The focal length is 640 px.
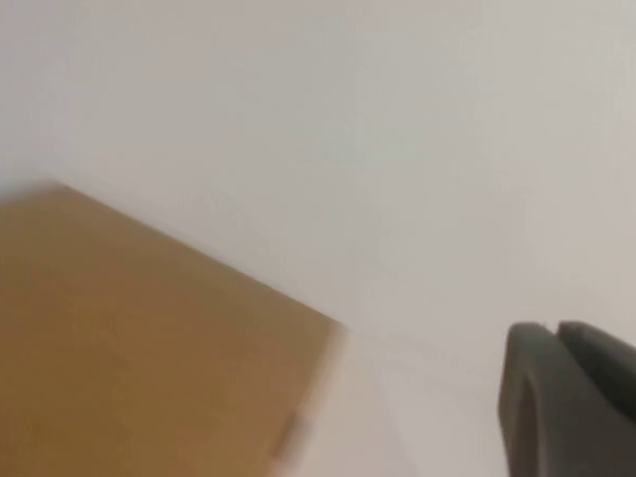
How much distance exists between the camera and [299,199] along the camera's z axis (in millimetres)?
463

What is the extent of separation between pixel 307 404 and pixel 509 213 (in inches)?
7.46

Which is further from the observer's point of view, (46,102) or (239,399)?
(46,102)

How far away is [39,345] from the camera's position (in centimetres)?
31.7

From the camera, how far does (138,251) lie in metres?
0.454

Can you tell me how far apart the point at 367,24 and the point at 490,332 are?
231mm

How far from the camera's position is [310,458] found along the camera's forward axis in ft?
1.696

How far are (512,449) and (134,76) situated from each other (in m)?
0.418

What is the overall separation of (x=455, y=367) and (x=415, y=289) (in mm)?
68

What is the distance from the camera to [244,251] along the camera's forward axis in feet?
1.574

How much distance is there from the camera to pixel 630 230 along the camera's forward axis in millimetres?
435

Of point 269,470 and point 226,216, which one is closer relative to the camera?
point 269,470

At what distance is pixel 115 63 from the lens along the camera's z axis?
1.523 feet

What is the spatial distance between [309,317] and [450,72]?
0.657 ft

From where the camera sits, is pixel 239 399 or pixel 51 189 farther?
pixel 51 189

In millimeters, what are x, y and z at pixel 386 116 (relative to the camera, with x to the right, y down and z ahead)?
(46, -83, 440)

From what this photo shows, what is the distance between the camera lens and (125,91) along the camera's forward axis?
46.7cm

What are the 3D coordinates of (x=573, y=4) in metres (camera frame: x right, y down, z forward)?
(0.156, -0.143, 0.404)

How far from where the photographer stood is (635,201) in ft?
1.408

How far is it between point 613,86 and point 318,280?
23.3 cm

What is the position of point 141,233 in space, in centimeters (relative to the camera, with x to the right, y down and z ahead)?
(-13.2, -0.4, 48.0)
